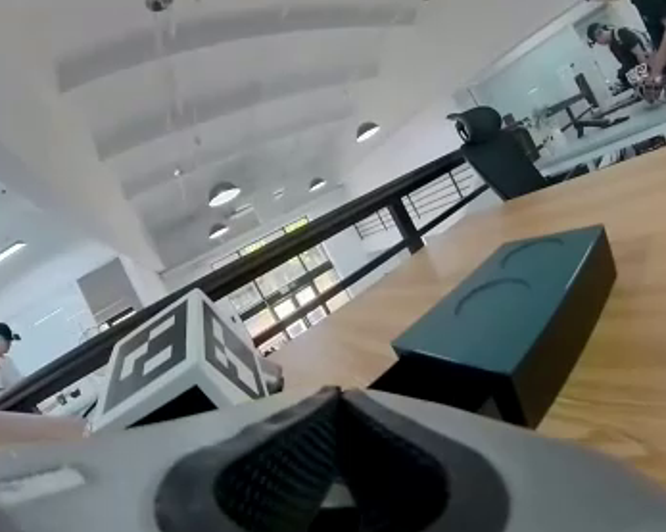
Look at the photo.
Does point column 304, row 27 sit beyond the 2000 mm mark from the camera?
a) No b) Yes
b)
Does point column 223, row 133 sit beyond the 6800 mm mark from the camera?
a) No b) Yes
a)
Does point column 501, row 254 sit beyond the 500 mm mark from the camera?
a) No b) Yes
a)
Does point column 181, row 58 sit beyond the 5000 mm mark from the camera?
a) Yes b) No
b)
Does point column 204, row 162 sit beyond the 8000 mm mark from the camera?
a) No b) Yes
a)
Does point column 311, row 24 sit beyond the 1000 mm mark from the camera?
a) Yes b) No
a)
